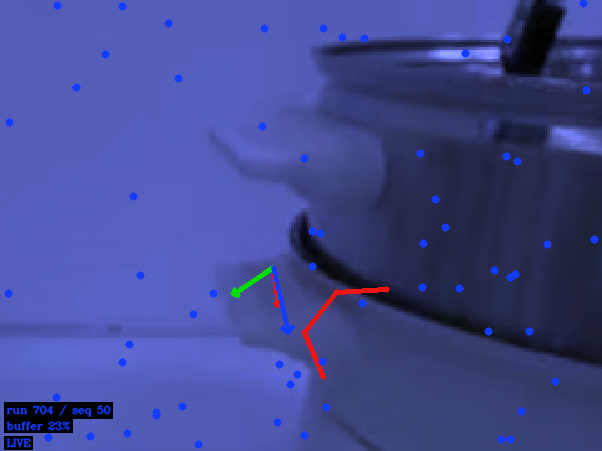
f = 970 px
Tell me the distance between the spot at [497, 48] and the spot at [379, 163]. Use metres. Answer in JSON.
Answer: {"answer_m": 0.208}
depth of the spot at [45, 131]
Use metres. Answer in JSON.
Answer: {"answer_m": 0.661}
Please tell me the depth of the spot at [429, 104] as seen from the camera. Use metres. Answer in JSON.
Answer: {"answer_m": 0.309}
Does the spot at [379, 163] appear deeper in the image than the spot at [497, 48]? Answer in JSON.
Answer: {"answer": false}
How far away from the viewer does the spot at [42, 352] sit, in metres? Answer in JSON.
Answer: {"answer_m": 0.660}
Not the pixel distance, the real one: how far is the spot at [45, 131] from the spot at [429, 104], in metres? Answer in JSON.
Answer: {"answer_m": 0.411}
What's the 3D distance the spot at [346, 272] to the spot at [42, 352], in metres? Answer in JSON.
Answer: {"answer_m": 0.374}
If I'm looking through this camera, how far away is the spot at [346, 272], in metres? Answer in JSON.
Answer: {"answer_m": 0.348}
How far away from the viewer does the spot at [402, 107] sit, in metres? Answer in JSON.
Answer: {"answer_m": 0.319}
